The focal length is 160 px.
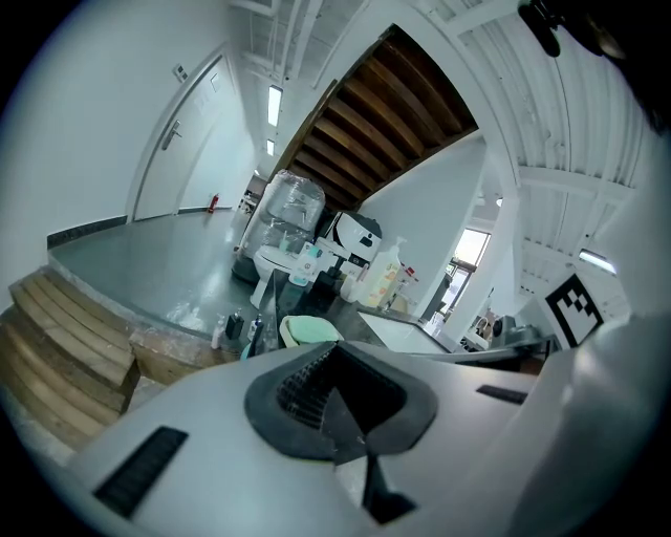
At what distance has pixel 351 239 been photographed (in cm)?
156.2

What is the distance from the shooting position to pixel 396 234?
1675mm

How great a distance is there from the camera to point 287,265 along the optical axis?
1.053 metres

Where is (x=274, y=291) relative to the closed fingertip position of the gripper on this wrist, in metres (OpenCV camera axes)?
(-0.153, 0.009, 0.248)

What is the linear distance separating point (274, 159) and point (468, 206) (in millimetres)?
4319

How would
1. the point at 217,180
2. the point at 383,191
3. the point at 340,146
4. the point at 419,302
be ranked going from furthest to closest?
the point at 217,180, the point at 383,191, the point at 340,146, the point at 419,302

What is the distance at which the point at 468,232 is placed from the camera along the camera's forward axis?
503.6 centimetres

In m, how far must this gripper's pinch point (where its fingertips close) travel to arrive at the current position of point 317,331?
0.143

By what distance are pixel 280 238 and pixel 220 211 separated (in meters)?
3.670

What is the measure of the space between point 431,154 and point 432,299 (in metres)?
1.685

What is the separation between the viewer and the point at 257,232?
123.8 centimetres

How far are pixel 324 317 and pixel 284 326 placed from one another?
5.88 inches

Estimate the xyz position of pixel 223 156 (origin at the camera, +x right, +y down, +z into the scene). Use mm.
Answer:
(-2079, -2019, 2245)

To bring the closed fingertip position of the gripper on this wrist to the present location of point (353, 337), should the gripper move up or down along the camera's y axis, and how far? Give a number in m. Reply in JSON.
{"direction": "down", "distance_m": 0.107}

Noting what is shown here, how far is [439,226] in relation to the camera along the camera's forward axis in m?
1.276

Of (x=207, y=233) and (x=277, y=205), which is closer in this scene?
(x=277, y=205)

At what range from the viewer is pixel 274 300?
31.9 cm

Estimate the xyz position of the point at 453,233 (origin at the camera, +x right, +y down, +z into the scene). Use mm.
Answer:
(1007, -269, 1155)

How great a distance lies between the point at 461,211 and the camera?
113.4 centimetres

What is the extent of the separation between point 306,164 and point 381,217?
1.246 meters

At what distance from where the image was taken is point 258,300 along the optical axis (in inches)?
42.70

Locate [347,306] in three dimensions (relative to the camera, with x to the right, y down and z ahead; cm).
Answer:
(3.9, 13.6, 50.1)

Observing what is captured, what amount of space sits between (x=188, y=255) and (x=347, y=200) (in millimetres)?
2268

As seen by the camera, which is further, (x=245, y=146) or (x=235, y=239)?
(x=245, y=146)

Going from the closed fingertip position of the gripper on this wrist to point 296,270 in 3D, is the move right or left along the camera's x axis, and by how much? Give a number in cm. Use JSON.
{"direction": "left", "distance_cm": 12.0}

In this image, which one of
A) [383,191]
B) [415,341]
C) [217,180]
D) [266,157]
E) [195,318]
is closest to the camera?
[415,341]

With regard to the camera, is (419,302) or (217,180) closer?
(419,302)
